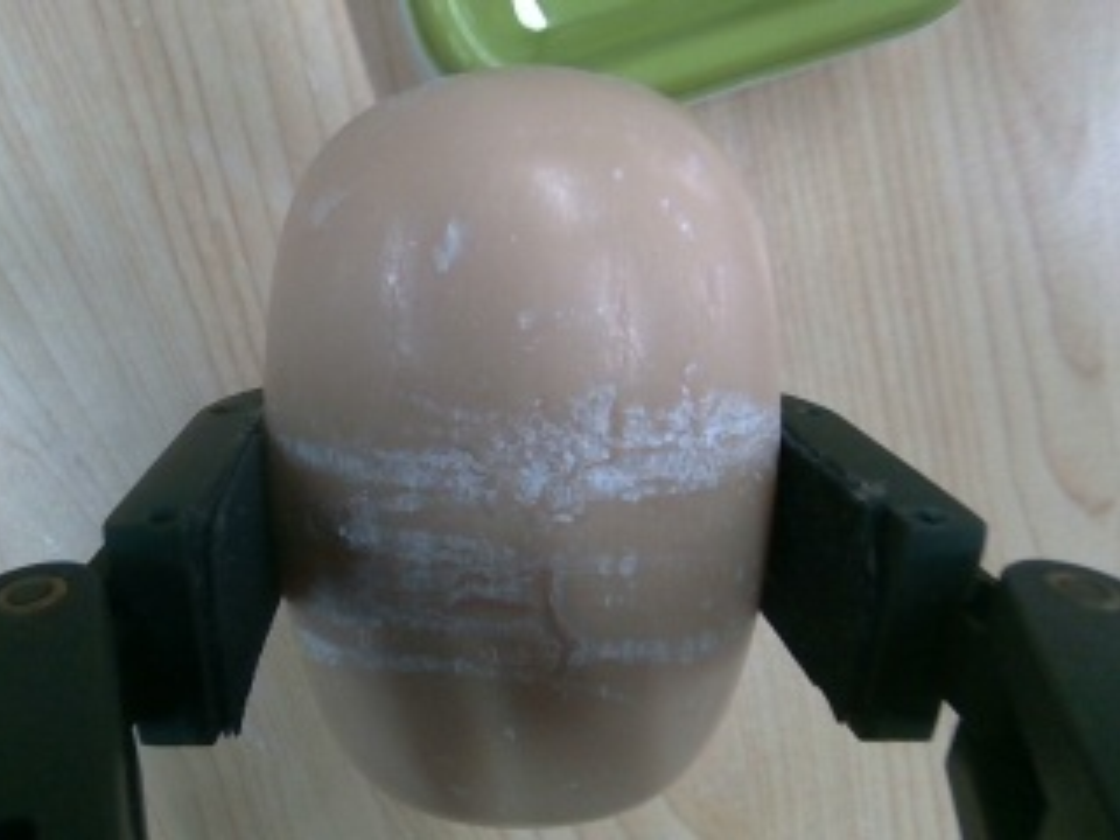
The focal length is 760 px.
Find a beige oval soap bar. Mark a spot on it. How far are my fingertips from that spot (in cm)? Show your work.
Where the fingertips would meet: pixel (528, 463), depth ≈ 11.2 cm
Beige oval soap bar: pixel (523, 414), depth ≈ 6.4 cm
Forward = object depth - fingertip depth = 6.4 - 11.2 = -4.8 cm
Right of the fingertips ≈ -0.4 cm
Down from the fingertips ≈ -0.7 cm
Distance = √(forward² + right² + down²) = √((-4.8)² + (-0.4)² + (-0.7)²) = 4.9 cm
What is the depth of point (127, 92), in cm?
13.4
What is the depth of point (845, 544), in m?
0.072
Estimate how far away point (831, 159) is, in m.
0.147
